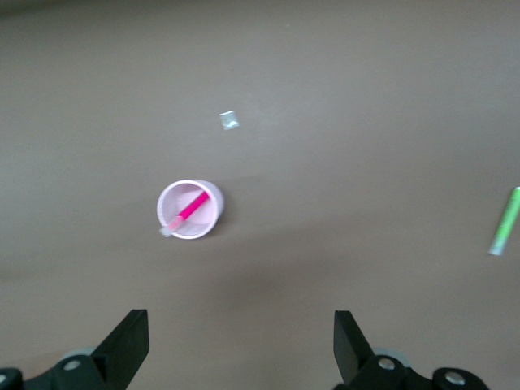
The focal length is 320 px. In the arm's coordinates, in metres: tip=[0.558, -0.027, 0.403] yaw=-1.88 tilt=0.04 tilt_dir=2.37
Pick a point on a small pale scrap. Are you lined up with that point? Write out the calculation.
Small pale scrap: pixel (228, 118)
Going straight down, the gripper lands at: (260, 205)
Error right in the picture ≈ -0.053 m
Error up in the picture ≈ 0.154 m
Picture right, in the arm's axes = (cos(yaw), sin(yaw)) = (cos(-1.88), sin(-1.88)) = (-0.304, -0.953)
Picture up, in the arm's axes = (-sin(yaw), cos(yaw)) = (0.953, -0.304)
Move = error right · picture right + error up · picture up = -0.053 · (-0.304, -0.953) + 0.154 · (0.953, -0.304) = (0.163, 0.004) m
New position = tip + move = (0.558, -0.027) + (0.163, 0.004) = (0.721, -0.023) m
Distance to move = √(0.163² + 0.004²) = 0.163 m
Lined up (within 0.02 m)? 0.163 ≥ 0.02, so no
